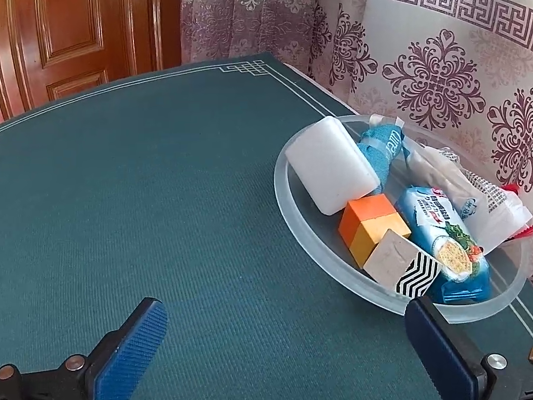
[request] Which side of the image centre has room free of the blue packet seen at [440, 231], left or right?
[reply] Left.
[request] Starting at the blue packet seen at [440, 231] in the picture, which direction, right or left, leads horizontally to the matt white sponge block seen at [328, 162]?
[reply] Left.
